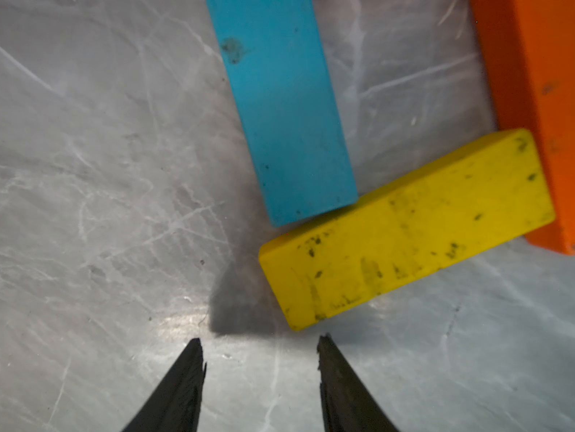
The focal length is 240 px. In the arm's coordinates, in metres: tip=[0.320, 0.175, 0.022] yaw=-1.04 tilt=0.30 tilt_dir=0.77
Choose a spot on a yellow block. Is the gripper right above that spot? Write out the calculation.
Yellow block: at (473, 200)
Where the gripper would land: (265, 334)
Gap right in the image ≈ 0.067 m
Gap up in the image ≈ 0.057 m
Image right, in the arm's axes = (cos(yaw), sin(yaw)) = (cos(-1.04), sin(-1.04)) = (0.506, -0.862)
Image up, in the arm's axes = (-sin(yaw), cos(yaw)) = (0.862, 0.506)
Move = gap right * image right + gap up * image up = 0.067 * (0.506, -0.862) + 0.057 * (0.862, 0.506) = (0.083, -0.029) m
Target = tip + move = (0.320, 0.175) + (0.083, -0.029) = (0.403, 0.146) m
Distance to move = sqrt(0.083^2 + (-0.029)^2) = 0.088 m
Lined up (within 0.02 m)? 0.088 >= 0.02, so no
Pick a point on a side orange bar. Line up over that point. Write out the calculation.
Side orange bar: at (548, 43)
Where the gripper would land: (265, 334)
Gap right in the image ≈ 0.082 m
Gap up in the image ≈ 0.099 m
Image right, in the arm's axes = (cos(yaw), sin(yaw)) = (cos(-1.04), sin(-1.04)) = (0.506, -0.862)
Image up, in the arm's axes = (-sin(yaw), cos(yaw)) = (0.862, 0.506)
Move = gap right * image right + gap up * image up = 0.082 * (0.506, -0.862) + 0.099 * (0.862, 0.506) = (0.127, -0.021) m
Target = tip + move = (0.320, 0.175) + (0.127, -0.021) = (0.447, 0.154) m
Distance to move = sqrt(0.127^2 + (-0.021)^2) = 0.129 m
Lined up before moving (within 0.02 m)? 0.129 >= 0.02, so no
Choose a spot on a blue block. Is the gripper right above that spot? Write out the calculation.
Blue block: at (267, 33)
Where the gripper would land: (265, 334)
Gap right in the image ≈ 0.001 m
Gap up in the image ≈ 0.103 m
Image right, in the arm's axes = (cos(yaw), sin(yaw)) = (cos(-1.04), sin(-1.04)) = (0.506, -0.862)
Image up, in the arm's axes = (-sin(yaw), cos(yaw)) = (0.862, 0.506)
Move = gap right * image right + gap up * image up = 0.001 * (0.506, -0.862) + 0.103 * (0.862, 0.506) = (0.089, 0.051) m
Target = tip + move = (0.320, 0.175) + (0.089, 0.051) = (0.409, 0.226) m
Distance to move = sqrt(0.089^2 + 0.051^2) = 0.103 m
Lined up (within 0.02 m)? 0.103 >= 0.02, so no
